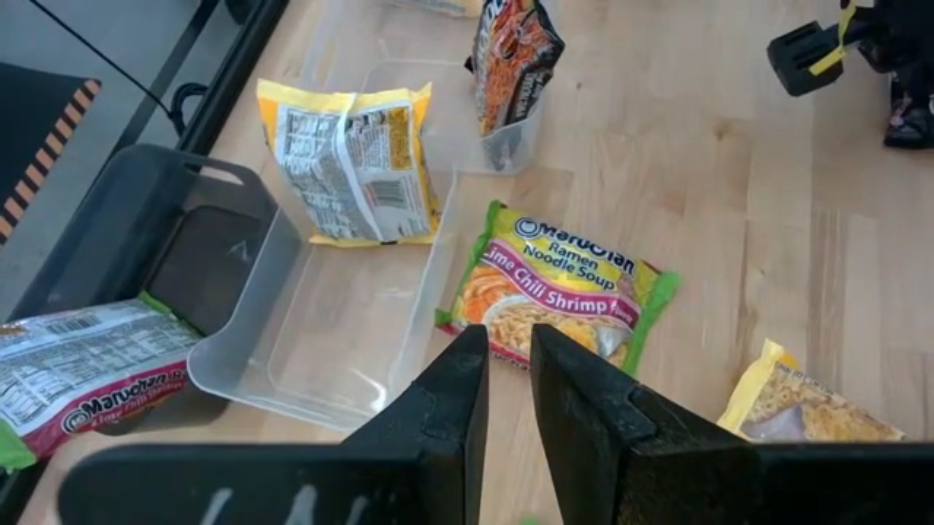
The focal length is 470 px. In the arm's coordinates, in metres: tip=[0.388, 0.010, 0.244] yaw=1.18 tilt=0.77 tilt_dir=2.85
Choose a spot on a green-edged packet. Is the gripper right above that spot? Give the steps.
Green-edged packet: pixel (562, 292)
Going straight down, the gripper lands at: (519, 434)
Error right in the image: about 0.034 m
Error up in the image: about 0.091 m
Image right, in the arm's axes = (cos(yaw), sin(yaw)) = (cos(1.18), sin(1.18)) = (0.381, 0.925)
Image up, in the arm's axes = (-sin(yaw), cos(yaw)) = (-0.925, 0.381)
Move = error right * image right + error up * image up = 0.034 * (0.381, 0.925) + 0.091 * (-0.925, 0.381) = (-0.071, 0.066) m
Goal = tip + move = (0.388, 0.010) + (-0.071, 0.066) = (0.317, 0.076) m
Distance to move = sqrt((-0.071)^2 + 0.066^2) = 0.097 m
Lined up (within 0.02 m)? 0.097 >= 0.02, so no
